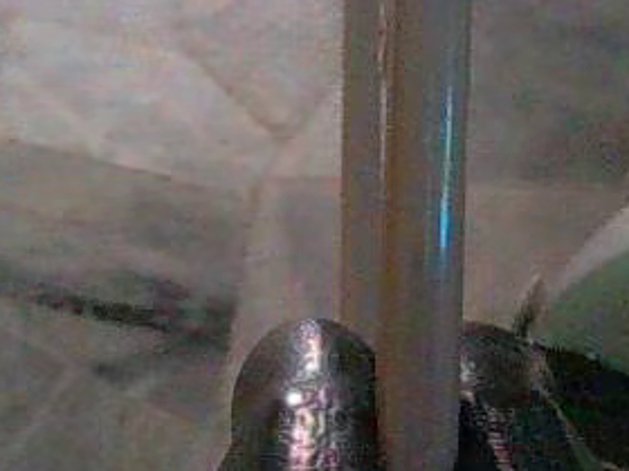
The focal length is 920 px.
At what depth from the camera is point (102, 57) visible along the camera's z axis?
94.5 cm

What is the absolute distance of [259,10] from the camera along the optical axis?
99.1 centimetres

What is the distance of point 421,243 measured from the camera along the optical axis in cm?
7.0

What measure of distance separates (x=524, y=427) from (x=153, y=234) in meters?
0.813

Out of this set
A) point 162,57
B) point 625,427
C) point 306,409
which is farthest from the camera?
point 162,57

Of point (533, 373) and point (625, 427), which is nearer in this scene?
point (533, 373)

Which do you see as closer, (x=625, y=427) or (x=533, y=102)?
(x=625, y=427)

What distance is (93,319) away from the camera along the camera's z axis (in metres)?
0.821

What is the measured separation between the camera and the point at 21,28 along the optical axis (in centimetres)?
95.2

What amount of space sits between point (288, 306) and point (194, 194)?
14.5 cm

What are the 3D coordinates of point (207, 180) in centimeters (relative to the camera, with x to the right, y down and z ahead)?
(-10.3, -5.1, 89.6)

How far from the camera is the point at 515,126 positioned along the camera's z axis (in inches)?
37.60

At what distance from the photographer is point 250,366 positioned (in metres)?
0.080

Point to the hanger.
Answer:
(409, 182)

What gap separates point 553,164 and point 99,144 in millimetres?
452

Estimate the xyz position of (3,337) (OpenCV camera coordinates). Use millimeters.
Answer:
(-274, 91, 806)

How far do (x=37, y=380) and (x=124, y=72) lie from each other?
328 millimetres

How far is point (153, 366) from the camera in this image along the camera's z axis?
0.807 meters
